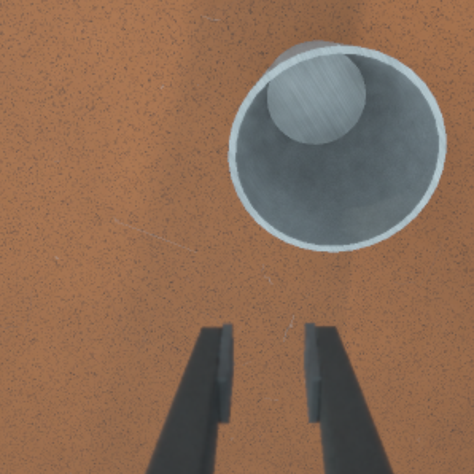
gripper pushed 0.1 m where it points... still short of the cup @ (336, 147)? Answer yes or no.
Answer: yes
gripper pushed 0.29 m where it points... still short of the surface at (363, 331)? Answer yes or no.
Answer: no
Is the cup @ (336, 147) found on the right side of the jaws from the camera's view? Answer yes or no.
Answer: yes
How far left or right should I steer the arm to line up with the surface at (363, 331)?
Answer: right 2.6 in
